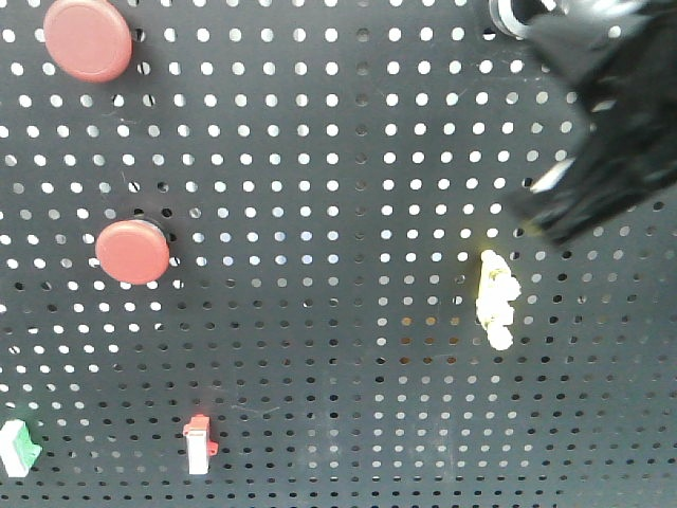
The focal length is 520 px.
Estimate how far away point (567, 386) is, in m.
0.36
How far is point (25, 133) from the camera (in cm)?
27.6
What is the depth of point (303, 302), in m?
0.33
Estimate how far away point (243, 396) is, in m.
0.36
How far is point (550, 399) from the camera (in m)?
0.37
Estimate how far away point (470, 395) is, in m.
0.36
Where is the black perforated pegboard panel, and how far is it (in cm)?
(238, 266), 31.5 cm
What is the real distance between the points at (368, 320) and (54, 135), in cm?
20.9
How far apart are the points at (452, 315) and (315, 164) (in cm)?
13.3
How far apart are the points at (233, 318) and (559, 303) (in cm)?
20.9
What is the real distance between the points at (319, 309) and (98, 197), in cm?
14.6
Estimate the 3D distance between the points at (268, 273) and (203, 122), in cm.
9.6
